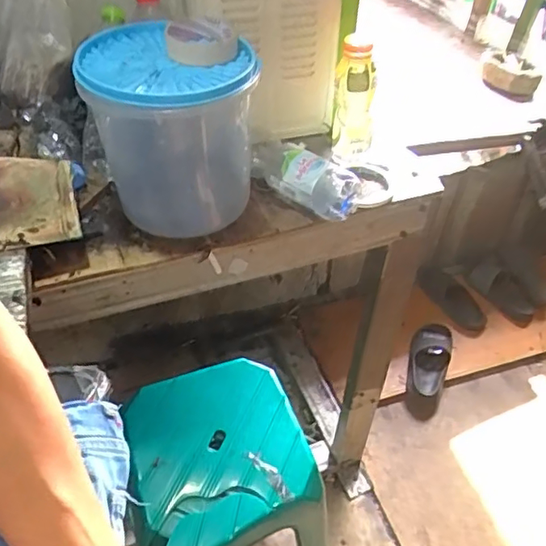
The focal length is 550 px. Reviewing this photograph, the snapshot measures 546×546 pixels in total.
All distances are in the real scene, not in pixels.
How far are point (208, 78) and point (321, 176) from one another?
0.600 feet

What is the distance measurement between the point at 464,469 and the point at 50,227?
1.160 meters

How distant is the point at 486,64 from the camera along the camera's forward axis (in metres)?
1.717

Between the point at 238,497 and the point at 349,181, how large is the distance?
50.4 cm

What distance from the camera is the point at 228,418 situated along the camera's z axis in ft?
3.006

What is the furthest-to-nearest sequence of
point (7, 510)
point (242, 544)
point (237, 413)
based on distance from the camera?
point (237, 413) > point (242, 544) > point (7, 510)

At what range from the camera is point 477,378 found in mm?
1522

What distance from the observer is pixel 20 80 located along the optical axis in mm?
791

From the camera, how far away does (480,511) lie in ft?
4.225

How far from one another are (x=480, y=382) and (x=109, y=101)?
1.308 m

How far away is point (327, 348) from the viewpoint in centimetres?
152.9

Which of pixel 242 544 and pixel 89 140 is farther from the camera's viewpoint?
pixel 242 544

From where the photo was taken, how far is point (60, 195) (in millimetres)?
638

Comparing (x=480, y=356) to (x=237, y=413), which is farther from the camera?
(x=480, y=356)

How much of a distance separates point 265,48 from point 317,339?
975 mm

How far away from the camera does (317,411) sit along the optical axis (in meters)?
1.374

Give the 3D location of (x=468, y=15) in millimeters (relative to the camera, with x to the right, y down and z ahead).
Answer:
(689, -909, 1949)

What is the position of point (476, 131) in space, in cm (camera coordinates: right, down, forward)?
(60.0, -41.9, 163.0)

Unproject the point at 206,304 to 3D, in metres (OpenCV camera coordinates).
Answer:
(-0.185, 0.088, 1.528)

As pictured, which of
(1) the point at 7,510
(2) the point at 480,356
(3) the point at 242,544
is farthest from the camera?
(2) the point at 480,356

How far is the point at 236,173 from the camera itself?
731 mm

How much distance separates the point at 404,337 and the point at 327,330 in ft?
0.686

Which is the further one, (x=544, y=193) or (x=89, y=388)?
(x=544, y=193)
